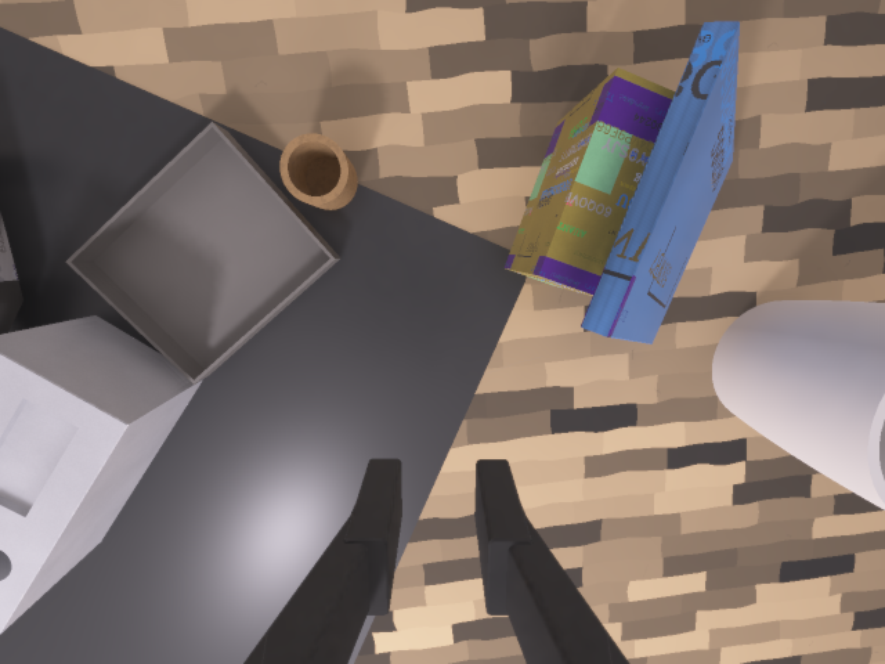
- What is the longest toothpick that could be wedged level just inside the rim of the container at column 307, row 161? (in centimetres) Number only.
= 2.5
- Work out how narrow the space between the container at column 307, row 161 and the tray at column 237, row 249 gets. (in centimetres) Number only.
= 0.8
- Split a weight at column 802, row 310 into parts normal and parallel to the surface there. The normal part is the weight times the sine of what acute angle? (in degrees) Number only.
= 6
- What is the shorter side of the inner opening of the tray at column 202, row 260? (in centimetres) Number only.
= 8.5
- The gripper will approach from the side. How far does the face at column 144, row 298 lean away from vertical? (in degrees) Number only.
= 89
